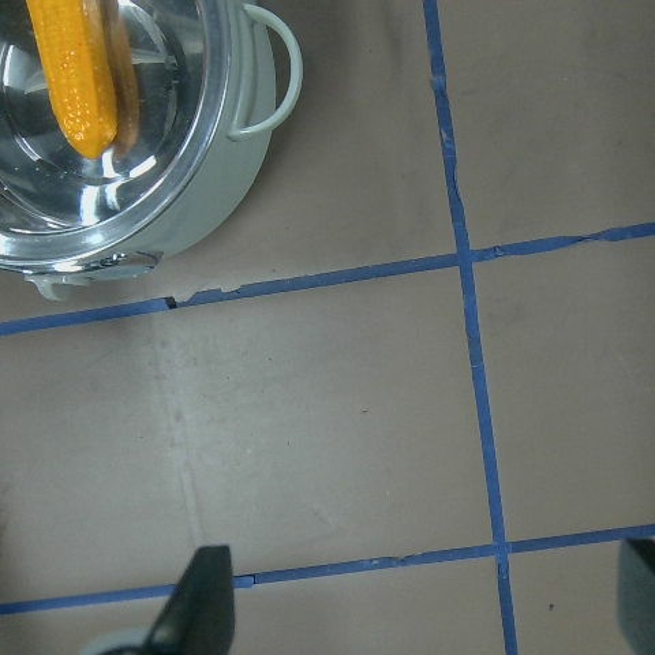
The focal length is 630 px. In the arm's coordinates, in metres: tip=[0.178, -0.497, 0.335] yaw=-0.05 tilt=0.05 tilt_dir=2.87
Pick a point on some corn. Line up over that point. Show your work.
Corn: pixel (68, 30)
Where the gripper would land: (413, 366)
Gap right in the image ~ -0.209 m
Gap up in the image ~ 0.224 m
Image right, in the arm's axes = (cos(yaw), sin(yaw)) = (cos(-0.05), sin(-0.05)) = (0.999, -0.050)
Image up, in the arm's axes = (-sin(yaw), cos(yaw)) = (0.050, 0.999)
Move = gap right * image right + gap up * image up = -0.209 * (0.999, -0.050) + 0.224 * (0.050, 0.999) = (-0.198, 0.234) m
Goal = tip + move = (0.178, -0.497) + (-0.198, 0.234) = (-0.020, -0.263) m
Distance to move = sqrt((-0.198)**2 + 0.234**2) = 0.307 m
Lined up before moving (within 0.02 m)? 0.307 >= 0.02, so no
